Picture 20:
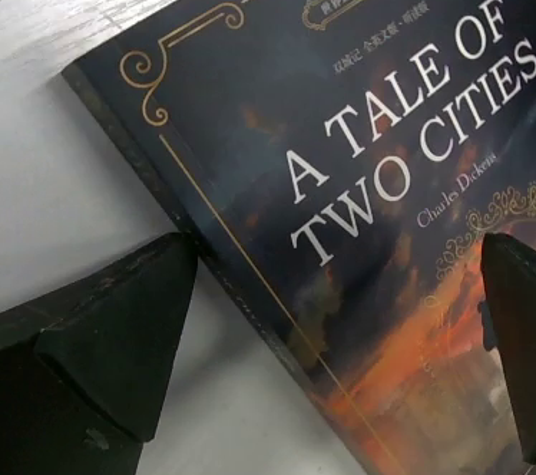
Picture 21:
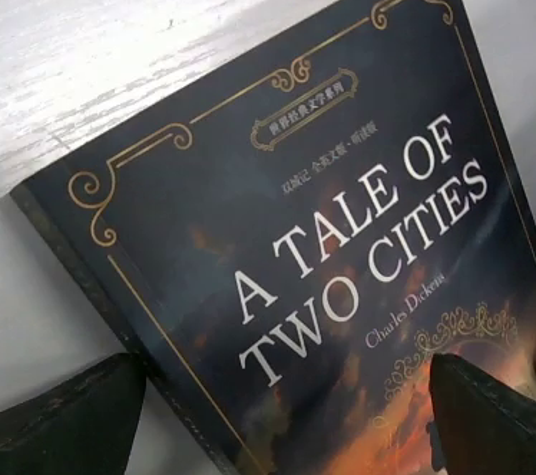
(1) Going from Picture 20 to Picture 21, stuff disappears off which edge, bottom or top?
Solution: bottom
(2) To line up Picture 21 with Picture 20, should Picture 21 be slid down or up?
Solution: up
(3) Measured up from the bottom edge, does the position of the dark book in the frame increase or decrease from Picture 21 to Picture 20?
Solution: increase
